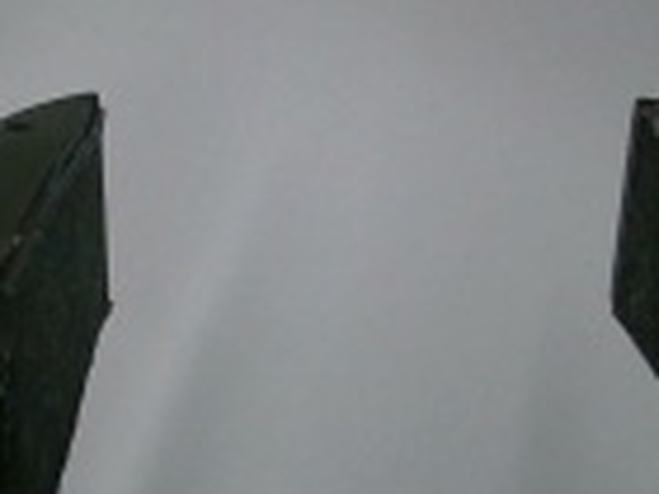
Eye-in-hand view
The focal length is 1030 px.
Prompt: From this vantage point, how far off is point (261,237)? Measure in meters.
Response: 0.190 meters or so.

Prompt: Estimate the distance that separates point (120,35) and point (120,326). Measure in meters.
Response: The distance is about 0.061 meters.

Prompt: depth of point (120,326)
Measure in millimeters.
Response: 176 millimeters, roughly.

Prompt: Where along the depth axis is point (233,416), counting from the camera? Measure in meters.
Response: Maybe 0.176 meters.

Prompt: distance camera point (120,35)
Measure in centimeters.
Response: 19.9 centimeters from the camera.

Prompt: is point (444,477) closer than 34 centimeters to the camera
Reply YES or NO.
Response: YES

